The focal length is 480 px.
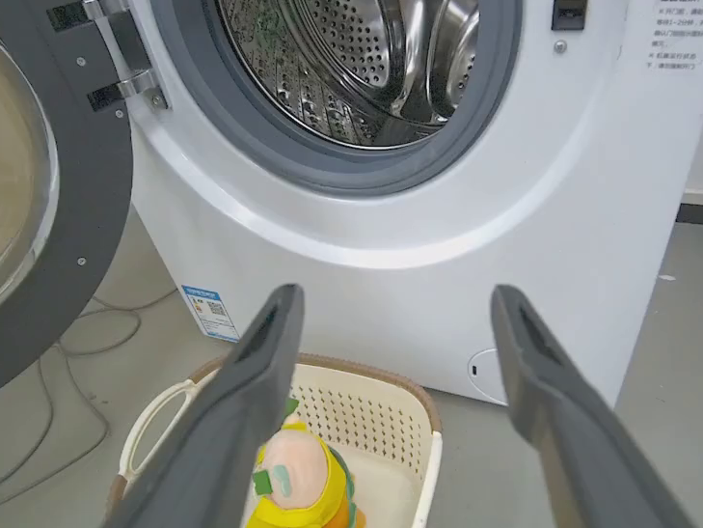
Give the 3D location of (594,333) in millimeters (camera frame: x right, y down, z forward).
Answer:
(243, 69, 457)

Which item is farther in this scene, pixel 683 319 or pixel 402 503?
pixel 683 319

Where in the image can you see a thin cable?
[104,423]

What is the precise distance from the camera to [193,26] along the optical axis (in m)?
0.477

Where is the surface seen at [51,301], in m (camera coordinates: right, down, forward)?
(-0.298, 0.037, 0.489)

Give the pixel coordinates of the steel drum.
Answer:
[352, 25]

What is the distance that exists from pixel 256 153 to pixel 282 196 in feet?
0.174

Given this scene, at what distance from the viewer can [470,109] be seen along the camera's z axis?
38.6 centimetres

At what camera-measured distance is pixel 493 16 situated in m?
0.336

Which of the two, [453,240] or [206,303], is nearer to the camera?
[453,240]

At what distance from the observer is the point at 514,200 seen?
16.52 inches

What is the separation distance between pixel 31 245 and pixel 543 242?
471 millimetres

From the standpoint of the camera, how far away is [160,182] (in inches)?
23.05

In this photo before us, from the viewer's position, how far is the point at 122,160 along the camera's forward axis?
50.0cm

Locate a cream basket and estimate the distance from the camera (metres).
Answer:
(374, 407), 0.542 metres

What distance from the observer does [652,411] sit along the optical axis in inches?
22.76

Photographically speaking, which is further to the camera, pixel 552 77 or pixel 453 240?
pixel 453 240

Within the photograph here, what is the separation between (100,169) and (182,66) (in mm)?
130

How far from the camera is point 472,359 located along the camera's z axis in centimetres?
55.5

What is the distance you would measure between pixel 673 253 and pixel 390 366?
0.556 metres

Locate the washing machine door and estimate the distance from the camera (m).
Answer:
(95, 188), 0.485 m
